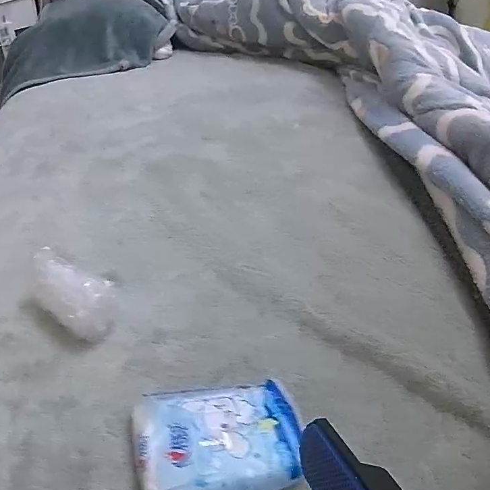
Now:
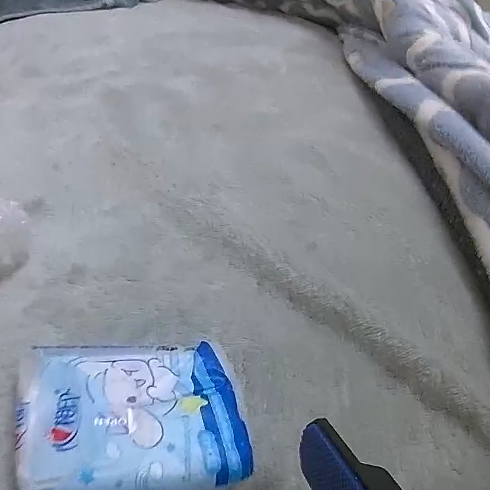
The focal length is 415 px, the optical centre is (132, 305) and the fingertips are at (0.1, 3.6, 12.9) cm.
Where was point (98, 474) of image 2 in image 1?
[208, 479]
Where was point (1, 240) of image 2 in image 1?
[98, 313]
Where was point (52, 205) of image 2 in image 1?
[125, 277]
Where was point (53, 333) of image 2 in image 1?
[152, 383]
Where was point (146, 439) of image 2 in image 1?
[239, 452]
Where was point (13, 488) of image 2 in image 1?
out of view
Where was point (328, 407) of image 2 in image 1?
[364, 419]
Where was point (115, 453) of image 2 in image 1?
[218, 464]
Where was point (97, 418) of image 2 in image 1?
[202, 441]
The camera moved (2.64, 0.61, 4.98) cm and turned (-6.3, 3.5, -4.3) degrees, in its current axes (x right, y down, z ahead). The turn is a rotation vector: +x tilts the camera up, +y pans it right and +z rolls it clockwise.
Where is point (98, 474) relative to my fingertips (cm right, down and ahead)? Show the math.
Match in image 1: (208, 479)
Lens distortion: too large to triangulate
Estimated depth: about 11.2 cm
Right of the camera: about -1.0 cm
Down from the camera: about 4.8 cm
Offset = (right, down, depth) - fingertips = (-1.0, 4.8, 11.2) - (0.1, 3.6, 12.9) = (-1.1, 1.2, -1.7) cm
Would the fingertips close on that exact spot? yes
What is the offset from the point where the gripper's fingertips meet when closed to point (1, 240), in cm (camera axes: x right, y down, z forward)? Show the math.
Match in image 1: (98, 313)
Lens distortion: too large to triangulate
Estimated depth: about 17.5 cm
Right of the camera: about -5.8 cm
Down from the camera: about -2.9 cm
Offset = (right, down, depth) - fingertips = (-5.8, -2.9, 17.5) - (0.1, 3.6, 12.9) = (-5.9, -6.5, 4.6) cm
Would the fingertips close on that exact spot? no
